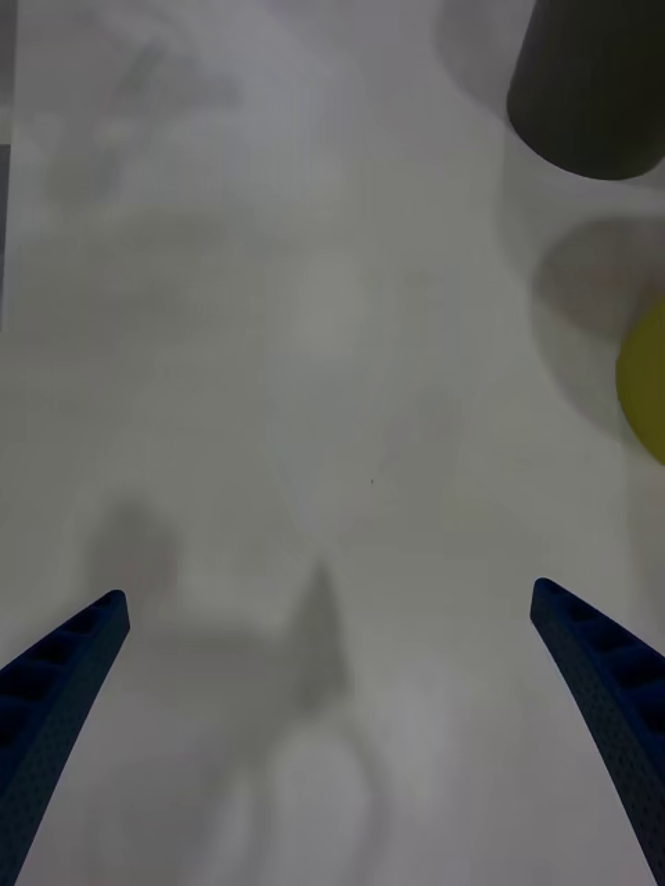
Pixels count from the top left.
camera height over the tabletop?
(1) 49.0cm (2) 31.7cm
(2)
